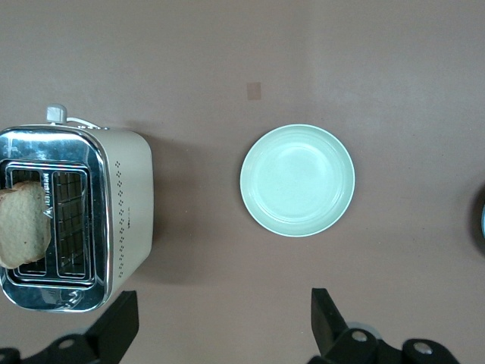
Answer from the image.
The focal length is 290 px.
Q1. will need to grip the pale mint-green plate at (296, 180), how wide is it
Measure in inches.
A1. around 8 in

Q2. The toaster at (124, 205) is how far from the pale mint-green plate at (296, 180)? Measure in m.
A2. around 0.29 m

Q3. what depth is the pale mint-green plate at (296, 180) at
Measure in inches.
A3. around 21 in

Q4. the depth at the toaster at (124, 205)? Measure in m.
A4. around 0.41 m

